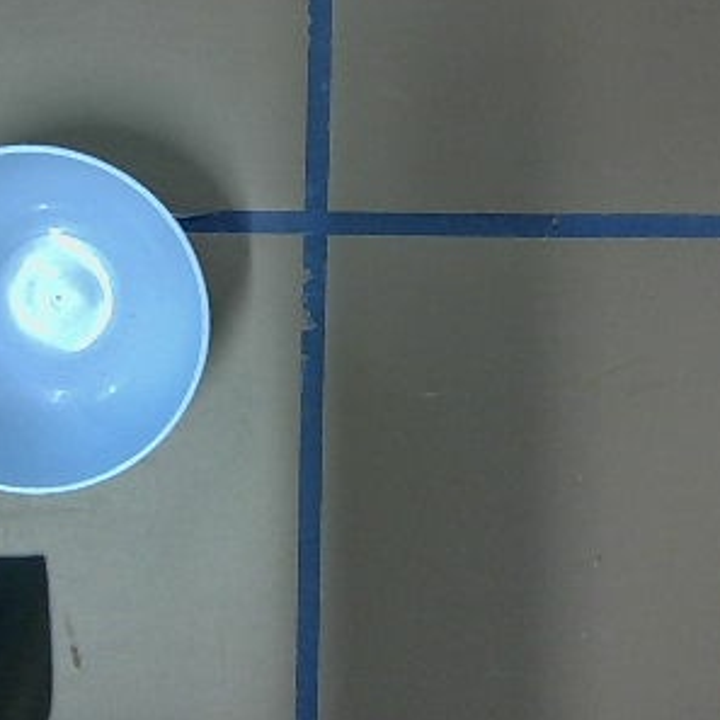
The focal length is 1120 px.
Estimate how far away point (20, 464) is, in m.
0.46
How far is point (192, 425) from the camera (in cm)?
49.8
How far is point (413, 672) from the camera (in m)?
0.51
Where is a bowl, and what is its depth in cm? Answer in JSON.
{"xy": [35, 296], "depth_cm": 48.6}
